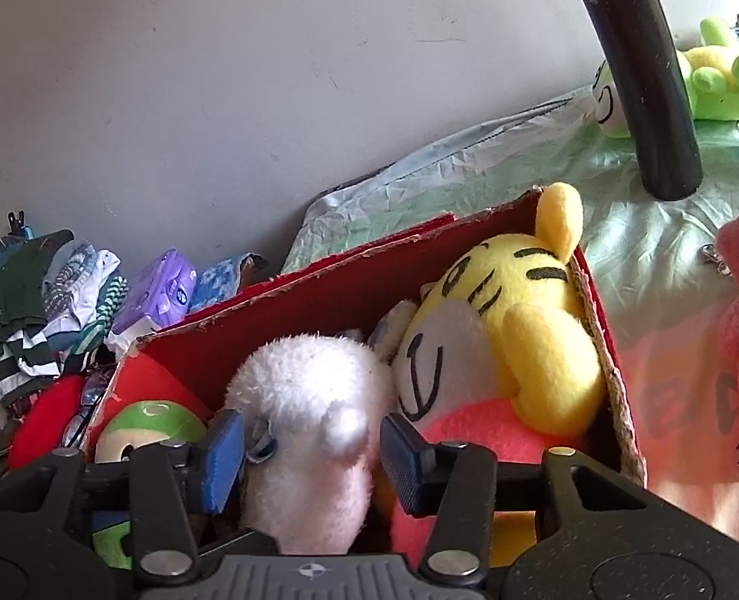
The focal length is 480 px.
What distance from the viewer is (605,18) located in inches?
10.62

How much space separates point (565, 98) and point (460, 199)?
20.1cm

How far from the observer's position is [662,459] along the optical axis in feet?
0.723

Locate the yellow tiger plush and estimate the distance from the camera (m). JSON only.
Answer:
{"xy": [504, 321], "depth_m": 0.159}

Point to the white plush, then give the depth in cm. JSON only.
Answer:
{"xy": [307, 393], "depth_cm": 18.6}

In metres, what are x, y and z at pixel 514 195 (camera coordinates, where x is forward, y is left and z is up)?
(0.445, -0.138, 0.098)

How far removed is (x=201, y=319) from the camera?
30.0 cm

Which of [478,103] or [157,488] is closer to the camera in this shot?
[157,488]

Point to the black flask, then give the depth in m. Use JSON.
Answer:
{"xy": [636, 71], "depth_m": 0.287}

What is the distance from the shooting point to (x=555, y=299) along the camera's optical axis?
166mm

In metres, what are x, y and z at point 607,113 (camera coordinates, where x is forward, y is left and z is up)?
(0.388, -0.221, 0.168)

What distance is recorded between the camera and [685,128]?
30.6cm

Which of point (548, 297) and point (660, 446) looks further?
point (660, 446)

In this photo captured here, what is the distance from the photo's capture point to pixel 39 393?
0.607m

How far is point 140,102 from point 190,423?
563 millimetres

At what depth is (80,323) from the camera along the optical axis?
2.062 feet

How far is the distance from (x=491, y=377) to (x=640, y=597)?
0.120 meters

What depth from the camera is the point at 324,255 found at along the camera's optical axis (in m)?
0.552

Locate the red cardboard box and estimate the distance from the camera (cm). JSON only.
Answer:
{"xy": [606, 373], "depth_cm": 13.8}

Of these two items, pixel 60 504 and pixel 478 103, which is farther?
pixel 478 103

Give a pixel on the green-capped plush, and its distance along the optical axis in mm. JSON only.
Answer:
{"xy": [153, 426], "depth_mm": 245}

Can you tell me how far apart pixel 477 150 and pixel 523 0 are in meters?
0.197
